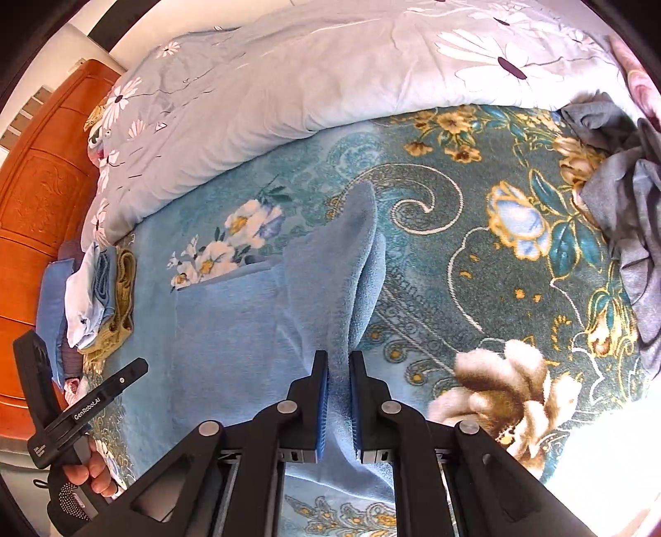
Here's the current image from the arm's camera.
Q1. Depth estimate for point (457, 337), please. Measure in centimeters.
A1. 20.6 centimeters

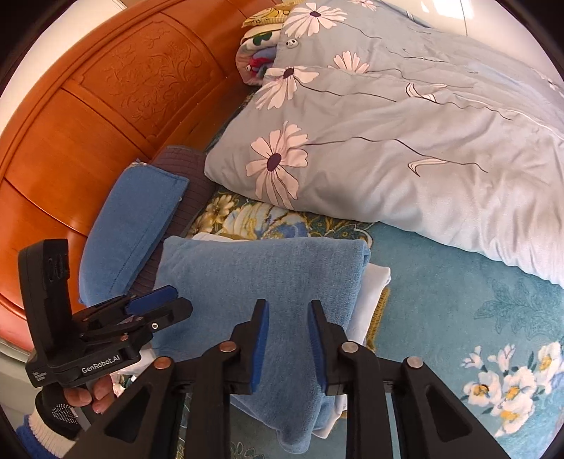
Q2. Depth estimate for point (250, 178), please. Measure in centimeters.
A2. 36.6 centimeters

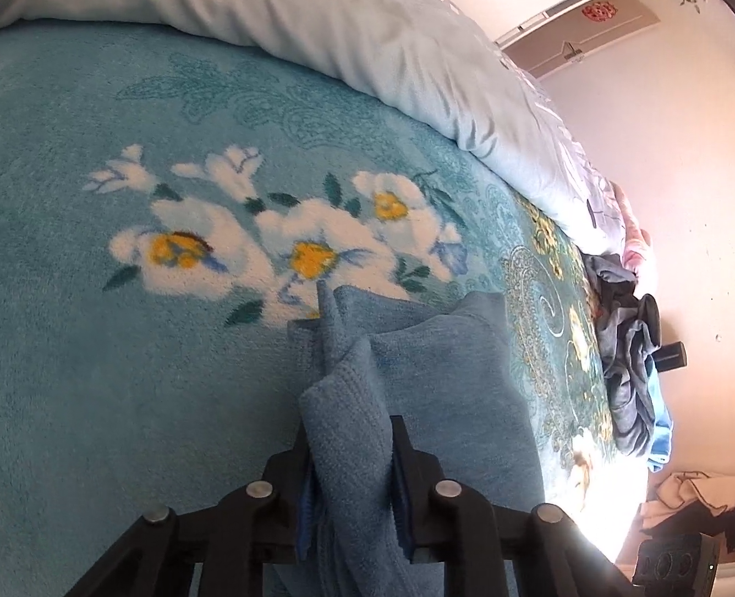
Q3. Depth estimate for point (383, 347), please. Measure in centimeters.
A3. 14.1 centimeters

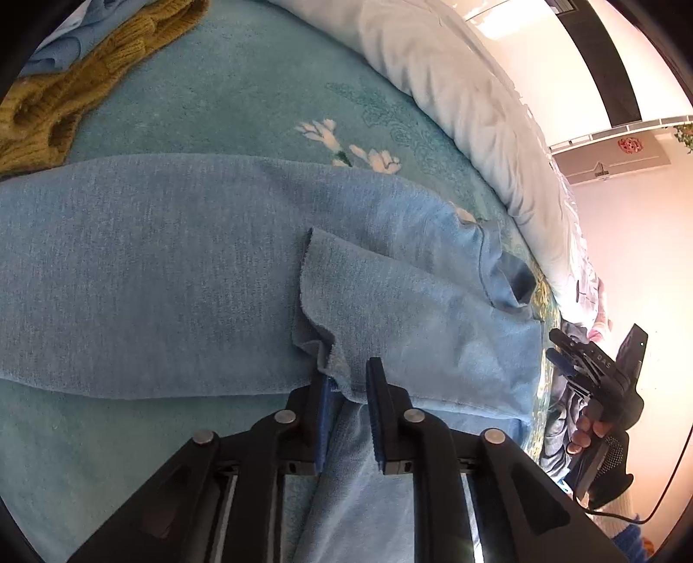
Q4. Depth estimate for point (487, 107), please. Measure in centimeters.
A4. 22.2 centimeters

